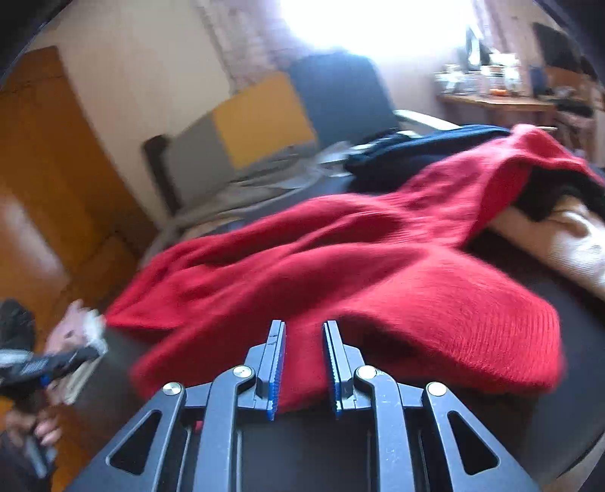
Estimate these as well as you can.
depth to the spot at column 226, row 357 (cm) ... 16.7
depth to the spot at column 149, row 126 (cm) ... 99.6
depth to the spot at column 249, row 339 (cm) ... 17.0
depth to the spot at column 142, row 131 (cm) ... 100.8
